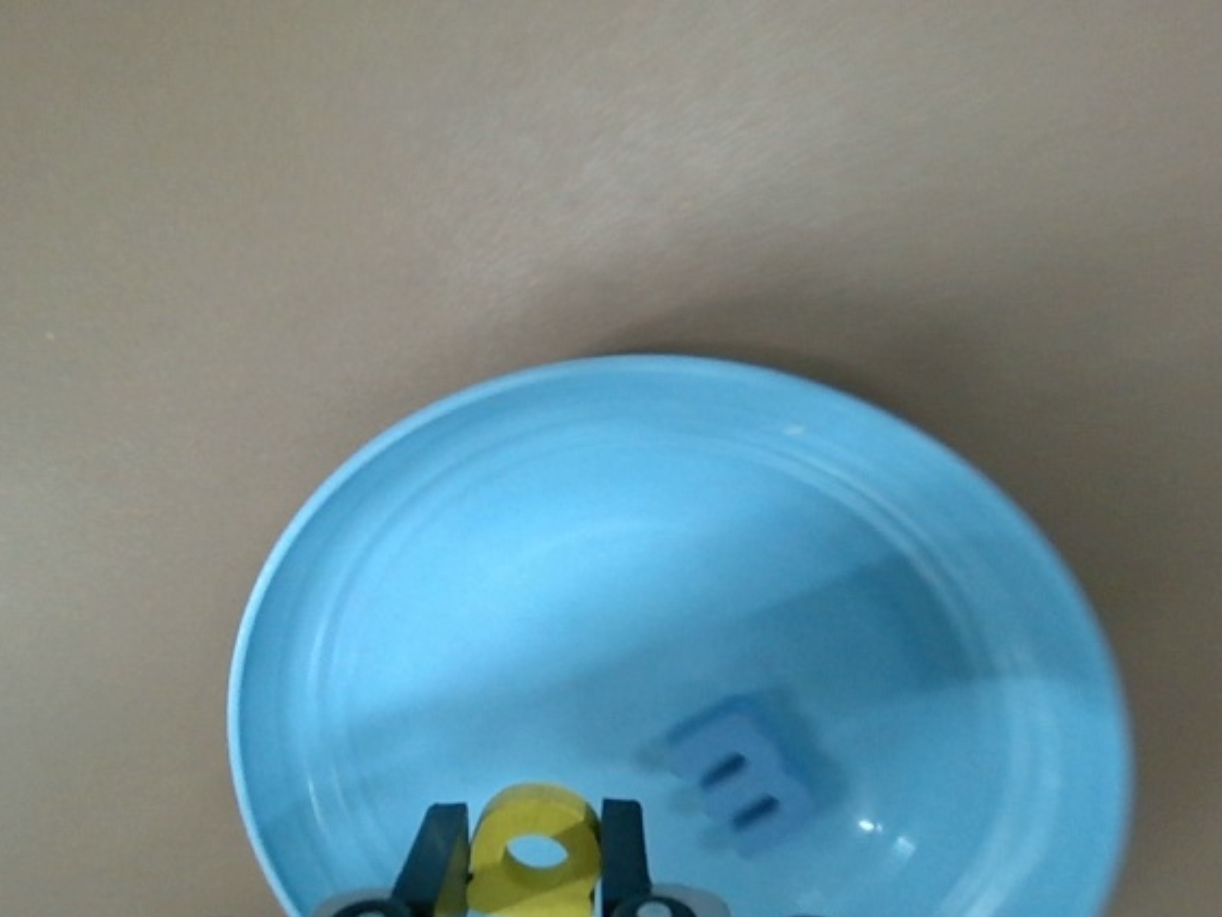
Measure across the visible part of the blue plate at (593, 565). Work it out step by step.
True size ≈ 18.2 cm
Opposite edges: (249, 601), (1127, 738)
Apparent size = √((1127 − 249)² + (738 − 601)²) = 889 px
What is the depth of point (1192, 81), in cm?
15.6
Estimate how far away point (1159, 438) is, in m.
0.175
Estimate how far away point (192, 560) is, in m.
0.214
